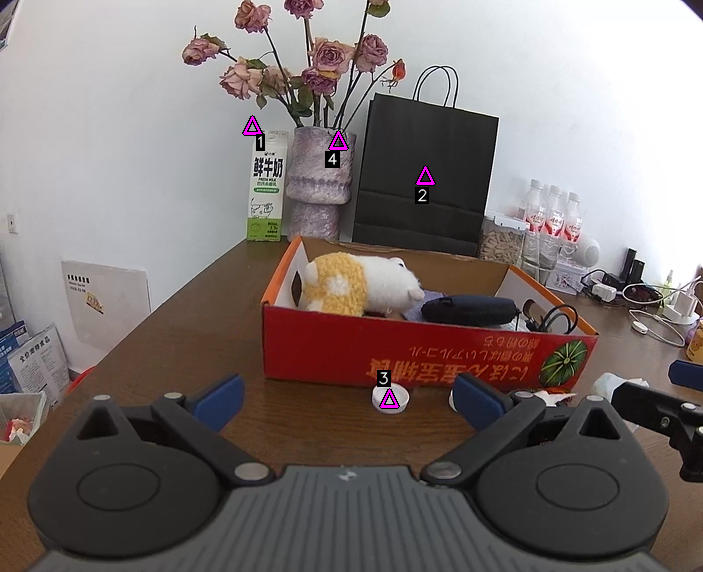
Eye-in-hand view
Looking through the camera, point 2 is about 594 millimeters away.
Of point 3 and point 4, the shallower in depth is point 3.
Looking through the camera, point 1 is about 663 millimeters away.
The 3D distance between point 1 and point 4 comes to 245 millimeters.
